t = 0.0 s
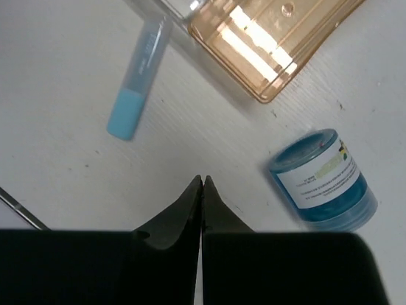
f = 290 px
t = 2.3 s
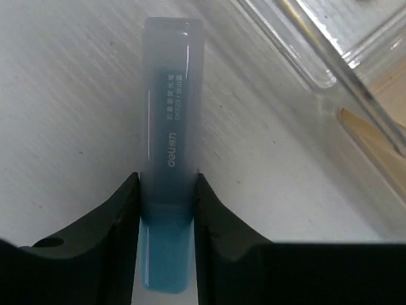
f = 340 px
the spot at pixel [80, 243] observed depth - 7.5 cm
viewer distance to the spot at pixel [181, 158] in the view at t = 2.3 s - 12.7 cm
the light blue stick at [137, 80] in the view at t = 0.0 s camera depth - 26.3 cm
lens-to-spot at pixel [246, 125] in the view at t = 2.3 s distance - 14.2 cm
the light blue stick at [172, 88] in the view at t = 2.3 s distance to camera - 11.9 cm
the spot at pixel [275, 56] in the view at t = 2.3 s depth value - 13.3 cm
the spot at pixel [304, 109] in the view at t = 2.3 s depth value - 14.0 cm
